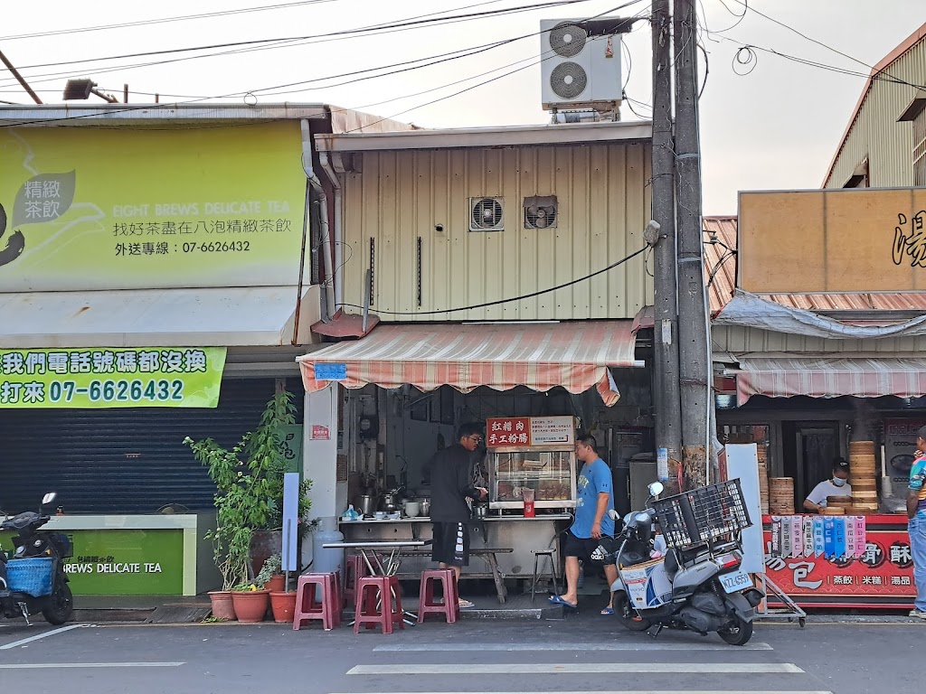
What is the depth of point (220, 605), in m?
11.055
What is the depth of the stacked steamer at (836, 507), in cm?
1112.9
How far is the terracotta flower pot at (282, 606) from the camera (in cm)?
1085.2
